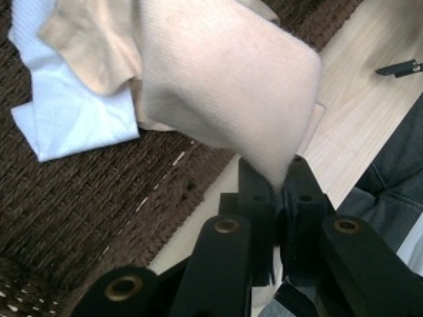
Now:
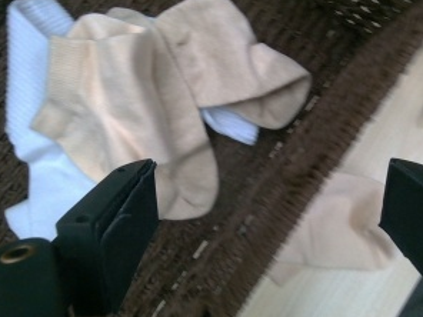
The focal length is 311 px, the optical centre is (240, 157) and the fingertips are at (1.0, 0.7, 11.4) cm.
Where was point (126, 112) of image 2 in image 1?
[128, 30]
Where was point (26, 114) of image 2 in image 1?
[32, 23]
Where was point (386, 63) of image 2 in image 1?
[336, 11]
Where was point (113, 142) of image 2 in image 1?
[116, 54]
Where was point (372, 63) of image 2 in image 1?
[327, 12]
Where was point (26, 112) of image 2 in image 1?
[32, 21]
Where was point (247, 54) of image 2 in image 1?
out of view
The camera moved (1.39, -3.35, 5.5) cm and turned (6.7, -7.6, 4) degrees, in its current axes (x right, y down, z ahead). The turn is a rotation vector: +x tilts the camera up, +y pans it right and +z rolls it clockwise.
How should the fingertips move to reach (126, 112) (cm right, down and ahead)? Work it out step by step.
In image 1: (128, 30)
Lens distortion: small
With the camera's turn undone = (128, 30) rotated by (-6.7, 7.6, -4) degrees = (169, 81)
Shift in x = 169 - 126 = 43 px
Pixels from centre = 169 - 240 = -71 px
Depth = (focal length · move right - pixels from centre · move ahead) / shift = (311 · 1.39 - (-71) · 5.5) / 43 = (432.29 - (-390.5)) / 43 = 822.79 / 43 = 19.1 cm
Right of the camera = (x - centre x) · depth / focal length = (126 - 240) · 19.1 / 311 = -7.0 cm
Down from the camera = (y - centre y) · depth / focal length = (112 - 157) · 19.1 / 311 = -2.8 cm
From the fingertips = (right, down, depth) - fingertips = (-7.0, -2.8, 19.1) - (1.0, 0.7, 11.4) = (-8.0, -3.5, 7.7) cm
Between the fingers? no
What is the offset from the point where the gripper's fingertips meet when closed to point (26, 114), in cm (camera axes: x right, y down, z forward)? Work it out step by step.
In image 1: (32, 23)
Lens distortion: small
With the camera's turn undone = (32, 23) rotated by (-6.7, 7.6, -4) degrees = (87, 84)
Shift in x = 87 - 26 = 61 px
Pixels from centre = 87 - 240 = -153 px
Depth = (focal length · move right - pixels from centre · move ahead) / shift = (311 · 1.39 - (-153) · 5.5) / 61 = (432.29 - (-841.5)) / 61 = 1273.79 / 61 = 20.9 cm
Right of the camera ≈ -14.6 cm
Down from the camera ≈ -2.9 cm
From the fingertips = (right, down, depth) - fingertips = (-14.6, -2.9, 20.9) - (1.0, 0.7, 11.4) = (-15.6, -3.6, 9.5) cm
Between the fingers? no
